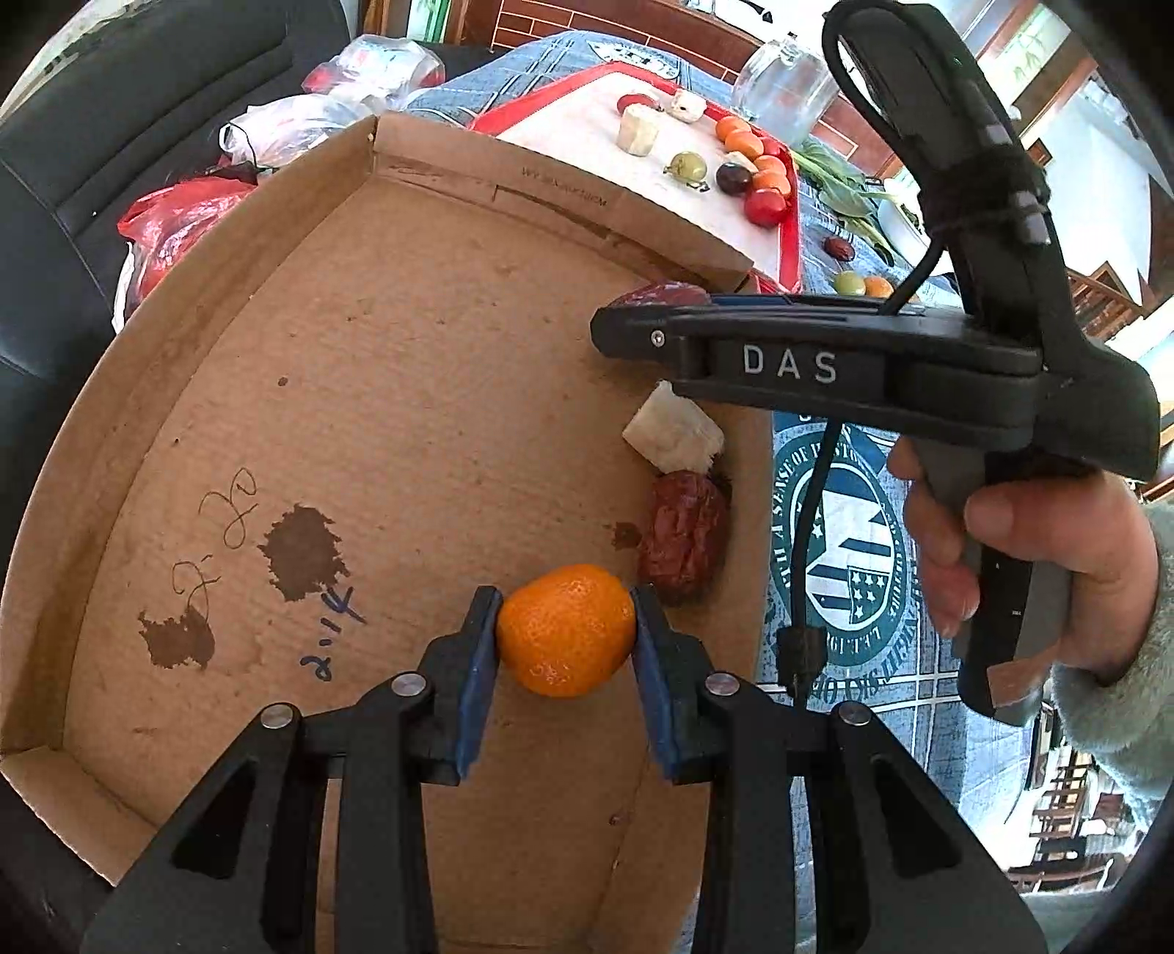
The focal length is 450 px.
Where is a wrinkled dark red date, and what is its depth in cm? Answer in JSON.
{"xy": [682, 548], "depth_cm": 13.4}
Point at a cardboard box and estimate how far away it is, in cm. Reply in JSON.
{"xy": [365, 392], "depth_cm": 13.7}
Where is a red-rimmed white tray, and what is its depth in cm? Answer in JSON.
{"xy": [569, 120], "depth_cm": 25.9}
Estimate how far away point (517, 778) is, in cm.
11.0
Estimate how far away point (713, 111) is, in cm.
32.2
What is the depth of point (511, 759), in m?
0.11
